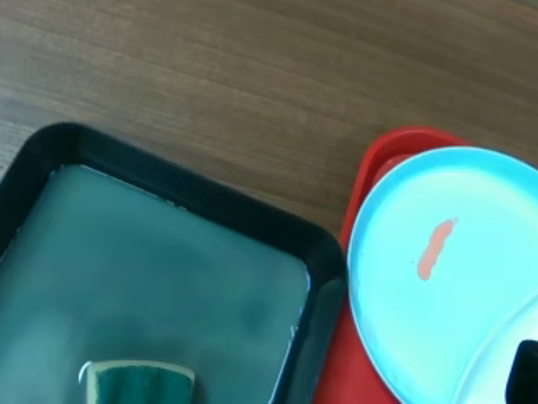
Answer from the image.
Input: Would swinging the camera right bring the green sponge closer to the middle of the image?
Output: no
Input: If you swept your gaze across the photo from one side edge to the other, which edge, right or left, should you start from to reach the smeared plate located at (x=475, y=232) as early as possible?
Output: right
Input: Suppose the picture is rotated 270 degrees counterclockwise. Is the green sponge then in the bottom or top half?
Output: top
